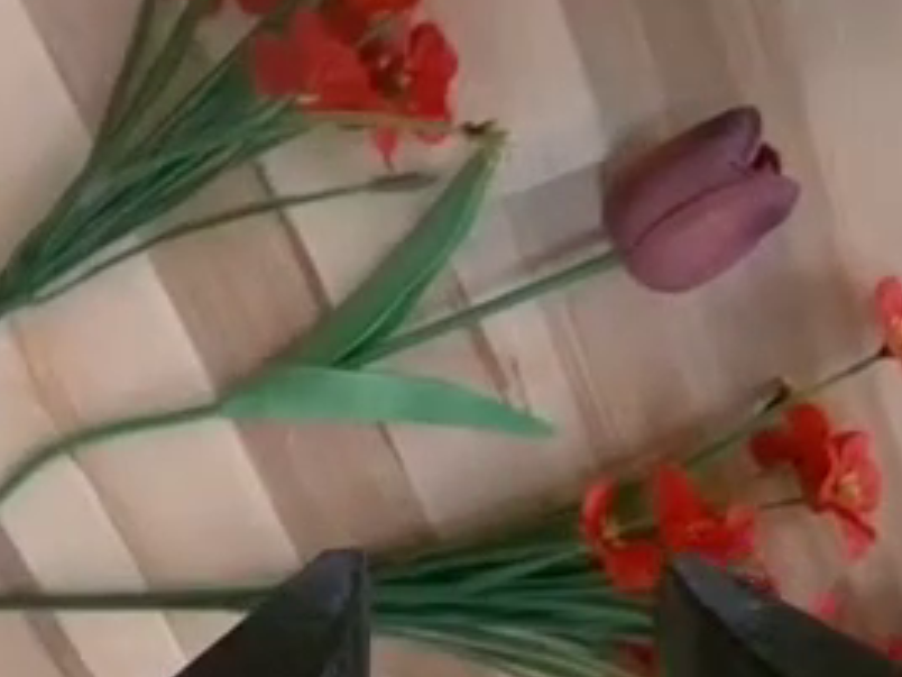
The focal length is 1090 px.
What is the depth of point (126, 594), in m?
0.361
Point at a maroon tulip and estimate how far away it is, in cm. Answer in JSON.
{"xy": [705, 197], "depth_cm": 26.4}
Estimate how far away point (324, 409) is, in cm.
31.5
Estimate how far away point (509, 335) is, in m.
0.315
